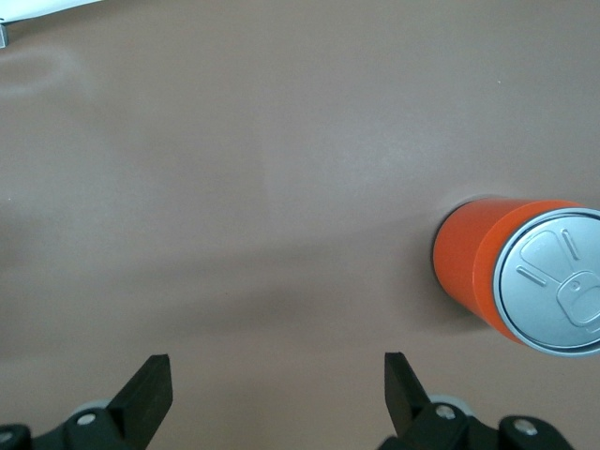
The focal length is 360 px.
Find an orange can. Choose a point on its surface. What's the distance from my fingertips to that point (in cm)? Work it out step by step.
Where the fingertips would meet: at (278, 358), depth ≈ 16.4 cm
Orange can: at (517, 260), depth ≈ 39.6 cm
Ahead = object depth - fingertip depth = 39.6 - 16.4 = 23.2 cm
Right of the fingertips ≈ 24.8 cm
Down from the fingertips ≈ -2.3 cm
Total distance = sqrt(ahead^2 + right^2 + down^2) = sqrt(23.2^2 + 24.8^2 + (-2.3)^2) = 34.0 cm
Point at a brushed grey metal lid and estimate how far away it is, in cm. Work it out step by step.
Location: (547, 276)
Edges: (546, 213), (546, 352)
Apparent size = 352 - 213 = 139 px
Actual size ≈ 15.7 cm
Distance = focal length * actual size / apparent size = 360 * 15.7 / 139 = 40.7 cm
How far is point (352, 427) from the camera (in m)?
0.640
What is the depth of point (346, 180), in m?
0.599
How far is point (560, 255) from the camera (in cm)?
39.2
